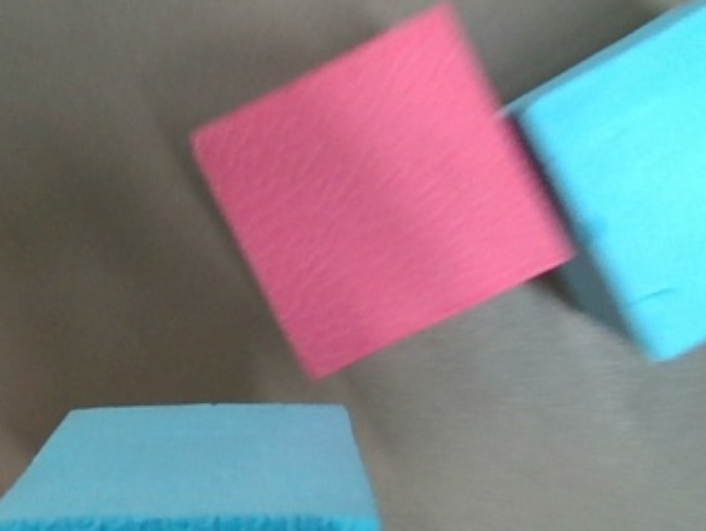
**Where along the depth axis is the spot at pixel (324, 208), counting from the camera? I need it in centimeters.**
16.7 cm

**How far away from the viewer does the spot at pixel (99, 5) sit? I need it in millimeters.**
219 mm

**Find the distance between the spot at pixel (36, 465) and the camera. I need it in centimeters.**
13.3 cm

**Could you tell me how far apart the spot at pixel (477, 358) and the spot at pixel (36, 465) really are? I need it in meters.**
0.131 m

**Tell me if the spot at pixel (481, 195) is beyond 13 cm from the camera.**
Yes

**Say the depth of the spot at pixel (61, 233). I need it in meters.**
0.226 m

